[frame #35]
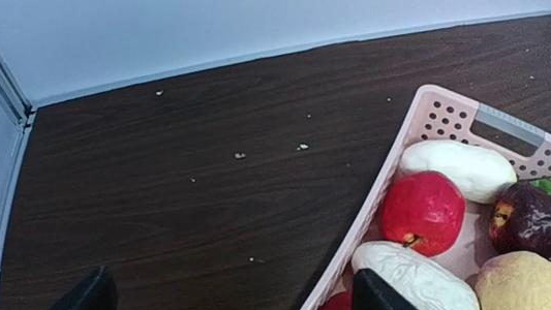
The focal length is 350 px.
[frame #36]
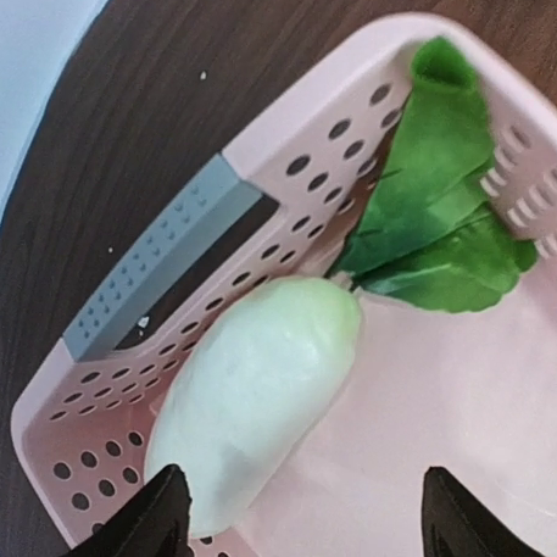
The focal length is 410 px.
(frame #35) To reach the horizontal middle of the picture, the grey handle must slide left.
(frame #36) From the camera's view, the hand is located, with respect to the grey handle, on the right.
